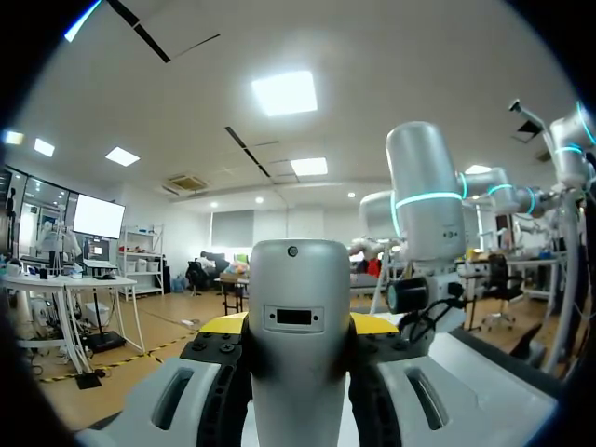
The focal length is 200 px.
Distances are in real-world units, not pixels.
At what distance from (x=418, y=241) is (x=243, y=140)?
2.85m

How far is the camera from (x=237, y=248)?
18.326 feet

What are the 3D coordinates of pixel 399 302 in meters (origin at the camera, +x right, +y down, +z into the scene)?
(0.118, 0.087, 0.208)

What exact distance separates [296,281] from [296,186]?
425.4cm

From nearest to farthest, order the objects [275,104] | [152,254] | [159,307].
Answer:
[275,104] < [159,307] < [152,254]

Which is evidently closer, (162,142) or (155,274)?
(162,142)

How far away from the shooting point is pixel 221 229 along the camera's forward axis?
572.0 cm

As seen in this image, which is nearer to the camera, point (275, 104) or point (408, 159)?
point (408, 159)

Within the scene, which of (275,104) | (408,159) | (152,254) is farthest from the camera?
(152,254)

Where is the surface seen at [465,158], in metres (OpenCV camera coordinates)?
(3.042, -1.349, 2.576)

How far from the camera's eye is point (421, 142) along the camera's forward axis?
0.664 feet

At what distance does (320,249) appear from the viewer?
0.09 m

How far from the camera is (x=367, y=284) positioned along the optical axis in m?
1.64

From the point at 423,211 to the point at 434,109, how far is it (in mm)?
2553

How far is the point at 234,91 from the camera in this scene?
1.60 m

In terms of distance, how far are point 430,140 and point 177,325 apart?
3.11m

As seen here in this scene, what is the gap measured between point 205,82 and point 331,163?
8.248 feet

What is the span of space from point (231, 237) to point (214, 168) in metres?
2.79

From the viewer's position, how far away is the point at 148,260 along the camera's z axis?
146.10 inches

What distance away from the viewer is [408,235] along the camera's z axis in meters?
0.22

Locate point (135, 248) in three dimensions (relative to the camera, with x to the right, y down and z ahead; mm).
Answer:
(-3800, 397, 3278)

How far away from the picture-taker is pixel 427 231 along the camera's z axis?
196 millimetres

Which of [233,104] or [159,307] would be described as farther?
[159,307]
